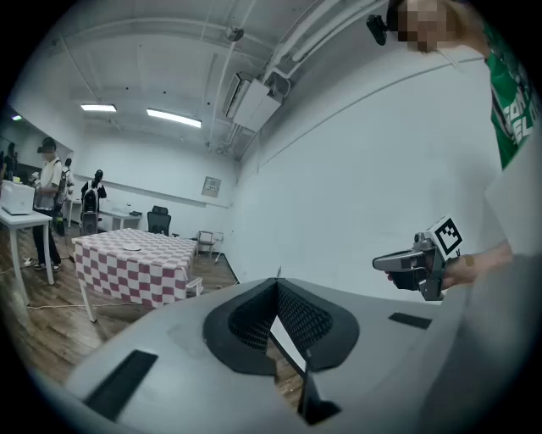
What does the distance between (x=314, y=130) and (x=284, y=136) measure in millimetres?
613

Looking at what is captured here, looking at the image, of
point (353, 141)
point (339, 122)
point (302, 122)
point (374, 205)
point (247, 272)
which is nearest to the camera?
point (374, 205)

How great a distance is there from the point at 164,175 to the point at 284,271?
379.6 centimetres

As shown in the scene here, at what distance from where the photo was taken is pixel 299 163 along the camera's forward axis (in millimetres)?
1218

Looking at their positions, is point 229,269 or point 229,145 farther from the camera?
point 229,145

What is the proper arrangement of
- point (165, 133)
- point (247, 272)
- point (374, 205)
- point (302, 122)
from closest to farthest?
point (374, 205), point (302, 122), point (247, 272), point (165, 133)

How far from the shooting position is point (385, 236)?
48.5 centimetres

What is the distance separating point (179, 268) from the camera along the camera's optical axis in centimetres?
70.6

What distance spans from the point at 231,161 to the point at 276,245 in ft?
11.149

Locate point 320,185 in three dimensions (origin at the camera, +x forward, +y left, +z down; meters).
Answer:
(0.925, -0.356, -0.241)

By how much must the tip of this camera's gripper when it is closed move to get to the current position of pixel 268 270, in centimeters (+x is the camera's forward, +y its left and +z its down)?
(119.9, 6.8, 52.6)

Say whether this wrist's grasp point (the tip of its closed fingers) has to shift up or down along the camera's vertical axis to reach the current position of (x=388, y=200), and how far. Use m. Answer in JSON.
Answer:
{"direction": "up", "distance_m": 0.133}

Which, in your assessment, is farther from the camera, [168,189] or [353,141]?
[168,189]

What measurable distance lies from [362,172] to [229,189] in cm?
360.1

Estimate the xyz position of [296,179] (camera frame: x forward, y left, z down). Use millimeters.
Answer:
(1208, -226, -367)

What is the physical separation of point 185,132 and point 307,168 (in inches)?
137.93

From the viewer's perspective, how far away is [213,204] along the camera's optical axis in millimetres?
3469

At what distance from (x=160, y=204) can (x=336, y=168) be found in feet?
13.125

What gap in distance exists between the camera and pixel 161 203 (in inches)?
109.56

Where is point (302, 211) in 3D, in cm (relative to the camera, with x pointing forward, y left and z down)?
(104.8, -24.2, -4.5)

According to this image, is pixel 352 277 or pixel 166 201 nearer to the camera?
pixel 352 277

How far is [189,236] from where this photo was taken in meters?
3.145

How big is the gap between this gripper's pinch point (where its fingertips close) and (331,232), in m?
0.750

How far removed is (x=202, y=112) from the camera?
2101mm

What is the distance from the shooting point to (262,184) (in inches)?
76.87

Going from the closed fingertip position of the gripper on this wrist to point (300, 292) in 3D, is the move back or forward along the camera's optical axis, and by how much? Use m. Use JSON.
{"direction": "back", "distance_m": 0.027}

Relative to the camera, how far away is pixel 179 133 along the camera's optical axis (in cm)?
254.3
